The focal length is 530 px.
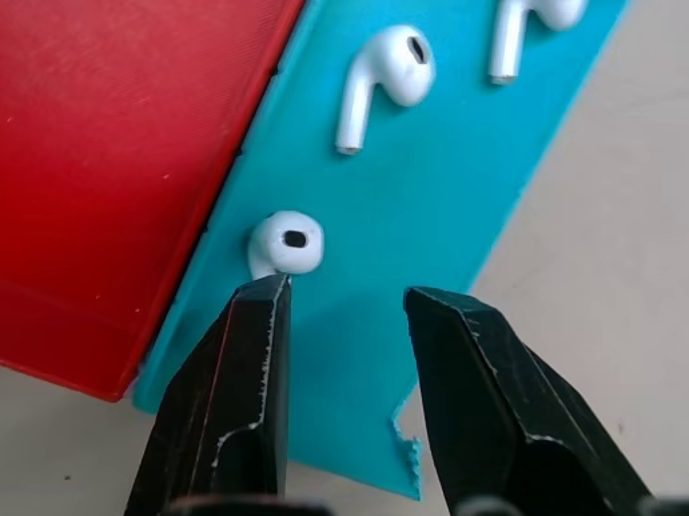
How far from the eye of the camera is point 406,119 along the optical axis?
130 millimetres

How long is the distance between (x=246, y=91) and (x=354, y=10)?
0.100ft

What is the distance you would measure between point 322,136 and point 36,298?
7.7 centimetres

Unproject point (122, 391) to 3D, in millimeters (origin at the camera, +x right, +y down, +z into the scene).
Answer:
(-47, 28, 108)

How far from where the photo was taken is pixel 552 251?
15.3cm

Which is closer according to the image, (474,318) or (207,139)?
(474,318)

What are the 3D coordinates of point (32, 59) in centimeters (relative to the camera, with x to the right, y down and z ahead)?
(-6.7, -4.3, 11.1)

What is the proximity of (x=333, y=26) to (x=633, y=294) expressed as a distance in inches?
4.75

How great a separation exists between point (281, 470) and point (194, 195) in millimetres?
76

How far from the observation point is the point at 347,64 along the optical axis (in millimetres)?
123

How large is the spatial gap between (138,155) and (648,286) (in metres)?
0.153

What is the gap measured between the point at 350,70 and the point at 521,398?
8.6 cm

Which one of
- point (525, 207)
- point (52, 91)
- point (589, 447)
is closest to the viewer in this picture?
point (589, 447)

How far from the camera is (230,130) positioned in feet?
0.396

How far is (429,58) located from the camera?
0.125 m

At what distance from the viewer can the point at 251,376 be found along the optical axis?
0.065 meters

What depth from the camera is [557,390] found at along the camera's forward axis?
0.224 feet

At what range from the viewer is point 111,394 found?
0.107m

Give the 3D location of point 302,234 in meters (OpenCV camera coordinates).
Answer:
(-0.010, -0.005, 0.122)

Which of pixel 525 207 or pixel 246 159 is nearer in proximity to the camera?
pixel 246 159

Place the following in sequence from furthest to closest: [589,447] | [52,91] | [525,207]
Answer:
[525,207] > [52,91] > [589,447]

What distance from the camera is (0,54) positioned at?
10.9 cm
